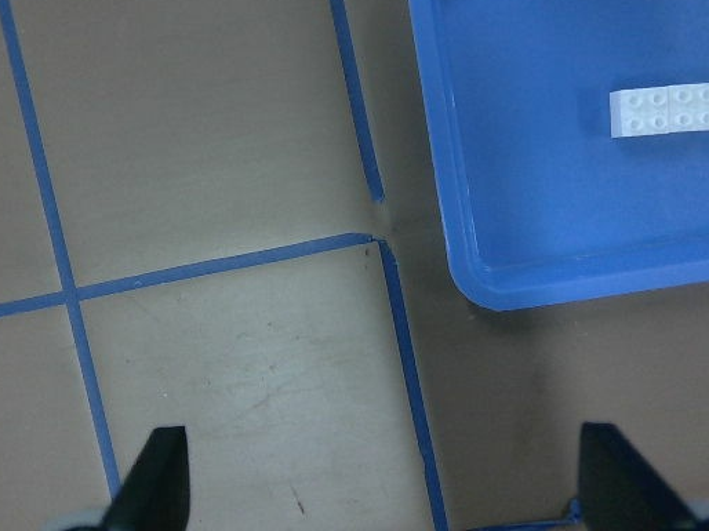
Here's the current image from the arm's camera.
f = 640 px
Question: Sideways adjustment for the large shallow blue plastic tray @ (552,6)?
a: left by 139 millimetres b: right by 139 millimetres
Answer: b: right by 139 millimetres

Question: What's the lateral misalignment of the white block @ (644,111) relative to the jaws?
a: right by 197 millimetres b: left by 197 millimetres
Answer: a: right by 197 millimetres

Question: How much approach distance remains between the fingertips and the large shallow blue plastic tray?
a: 308 millimetres b: 529 millimetres
Answer: a: 308 millimetres

